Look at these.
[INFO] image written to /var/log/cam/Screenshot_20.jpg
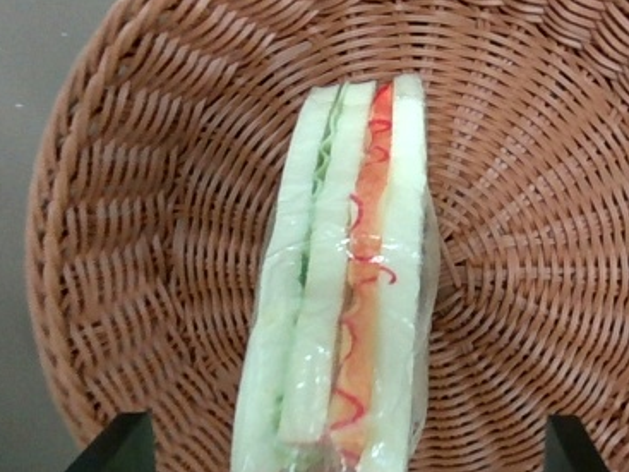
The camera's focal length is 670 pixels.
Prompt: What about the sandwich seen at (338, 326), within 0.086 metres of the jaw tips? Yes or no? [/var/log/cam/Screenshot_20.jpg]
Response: Yes.

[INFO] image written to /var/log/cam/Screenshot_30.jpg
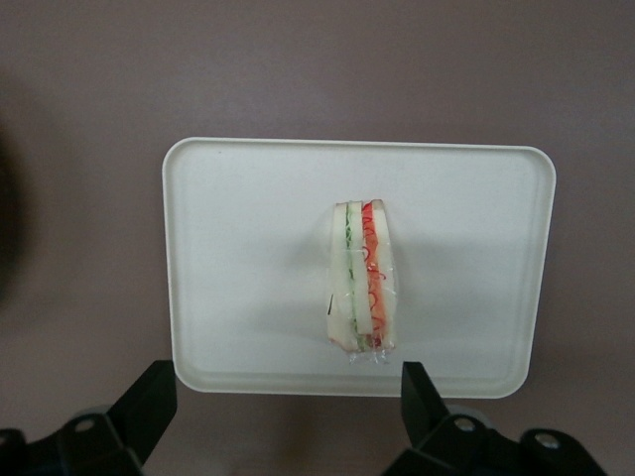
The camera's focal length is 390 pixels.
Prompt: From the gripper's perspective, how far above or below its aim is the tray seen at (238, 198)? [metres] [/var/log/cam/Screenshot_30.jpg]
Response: 0.059 metres up.

